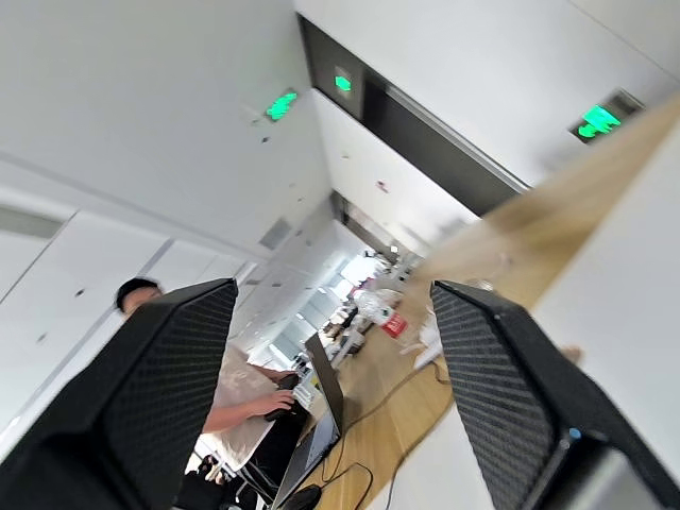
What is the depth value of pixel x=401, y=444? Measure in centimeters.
About 48.4 centimeters from the camera.
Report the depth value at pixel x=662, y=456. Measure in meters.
Maybe 0.192 meters.
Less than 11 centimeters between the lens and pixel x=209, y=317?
yes
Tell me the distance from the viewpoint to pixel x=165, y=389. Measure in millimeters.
The camera is 65 millimeters from pixel x=165, y=389.
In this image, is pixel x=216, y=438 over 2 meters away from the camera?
no
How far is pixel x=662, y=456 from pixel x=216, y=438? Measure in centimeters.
~122.2 centimeters
